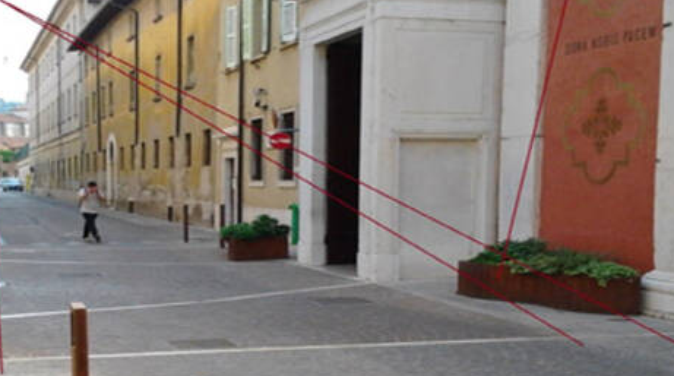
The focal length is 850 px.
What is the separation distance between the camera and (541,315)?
384 inches

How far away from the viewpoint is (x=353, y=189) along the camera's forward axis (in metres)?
15.7

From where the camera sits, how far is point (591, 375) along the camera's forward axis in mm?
6738

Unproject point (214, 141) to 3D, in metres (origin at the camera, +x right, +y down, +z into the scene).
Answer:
(-3.69, -1.40, 25.44)

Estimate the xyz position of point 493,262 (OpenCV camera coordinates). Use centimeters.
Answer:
(201, 96, 1105)

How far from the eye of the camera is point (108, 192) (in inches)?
1671

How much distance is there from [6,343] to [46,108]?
63115mm

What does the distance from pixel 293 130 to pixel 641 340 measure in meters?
9.99

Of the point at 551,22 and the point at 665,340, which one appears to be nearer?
the point at 665,340

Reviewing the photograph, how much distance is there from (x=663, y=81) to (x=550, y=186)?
102 inches

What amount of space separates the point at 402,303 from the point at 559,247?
7.34ft

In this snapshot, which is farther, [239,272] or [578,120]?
[239,272]

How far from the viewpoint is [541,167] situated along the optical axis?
12051 millimetres

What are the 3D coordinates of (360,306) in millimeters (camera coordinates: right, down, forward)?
(285, 1452, 10415)

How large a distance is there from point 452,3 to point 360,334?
6.38m

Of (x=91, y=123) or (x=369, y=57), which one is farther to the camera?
(x=91, y=123)

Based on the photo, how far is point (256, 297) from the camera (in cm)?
1117

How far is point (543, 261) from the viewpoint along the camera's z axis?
10.4 metres

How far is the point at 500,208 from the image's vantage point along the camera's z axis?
42.7 feet

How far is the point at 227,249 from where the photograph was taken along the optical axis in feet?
58.4

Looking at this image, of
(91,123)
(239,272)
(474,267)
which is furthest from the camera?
(91,123)

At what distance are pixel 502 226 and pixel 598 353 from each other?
214 inches

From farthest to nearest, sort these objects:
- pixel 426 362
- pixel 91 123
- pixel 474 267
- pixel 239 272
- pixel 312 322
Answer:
1. pixel 91 123
2. pixel 239 272
3. pixel 474 267
4. pixel 312 322
5. pixel 426 362
